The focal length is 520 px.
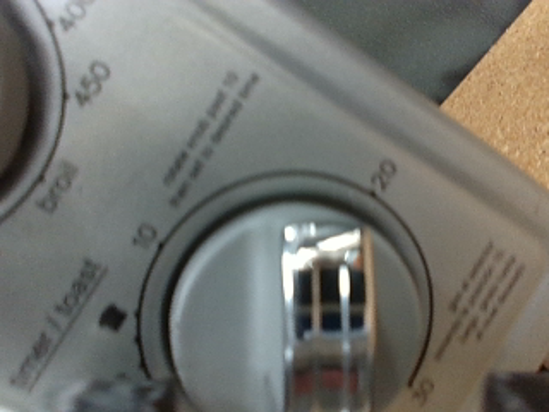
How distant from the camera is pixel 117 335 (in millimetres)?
73

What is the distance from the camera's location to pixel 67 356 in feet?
0.236

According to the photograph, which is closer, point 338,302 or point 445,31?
point 338,302

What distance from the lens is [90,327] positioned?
72 millimetres

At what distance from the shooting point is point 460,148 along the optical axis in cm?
7.9

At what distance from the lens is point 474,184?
8.0cm

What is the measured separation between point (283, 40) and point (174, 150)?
0.021m

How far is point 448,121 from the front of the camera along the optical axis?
8.0 cm

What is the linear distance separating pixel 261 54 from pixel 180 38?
0.011 meters

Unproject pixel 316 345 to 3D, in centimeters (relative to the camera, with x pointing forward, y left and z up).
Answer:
(6.6, -0.4, -1.8)

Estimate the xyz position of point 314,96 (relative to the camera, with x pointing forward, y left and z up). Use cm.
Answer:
(7.4, -0.4, 1.5)

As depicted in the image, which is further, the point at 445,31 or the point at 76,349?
the point at 445,31

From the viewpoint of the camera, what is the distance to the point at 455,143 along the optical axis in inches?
3.11

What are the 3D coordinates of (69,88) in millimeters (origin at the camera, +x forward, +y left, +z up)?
(68, 28, 15)

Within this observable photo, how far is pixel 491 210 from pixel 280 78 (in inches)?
1.50

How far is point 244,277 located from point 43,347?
2.9 cm

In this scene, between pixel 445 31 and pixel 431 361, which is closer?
pixel 431 361

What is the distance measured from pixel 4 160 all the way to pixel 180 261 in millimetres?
26

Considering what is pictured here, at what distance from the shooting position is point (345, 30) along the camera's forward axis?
12.97 inches

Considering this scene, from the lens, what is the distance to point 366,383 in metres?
0.066

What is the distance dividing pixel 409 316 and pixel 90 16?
59 mm
